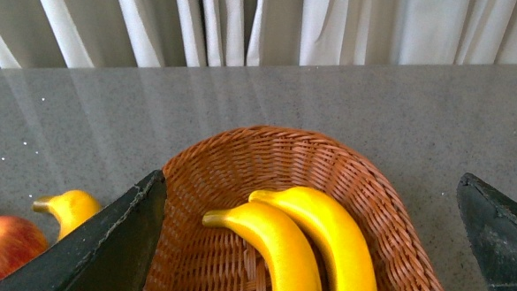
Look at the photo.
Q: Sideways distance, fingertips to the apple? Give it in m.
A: 0.223 left
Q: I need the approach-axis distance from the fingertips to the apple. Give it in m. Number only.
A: 0.116
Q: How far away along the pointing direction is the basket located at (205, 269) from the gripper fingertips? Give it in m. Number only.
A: 0.123
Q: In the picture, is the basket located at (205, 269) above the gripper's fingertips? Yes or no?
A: no
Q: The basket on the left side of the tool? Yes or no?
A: yes
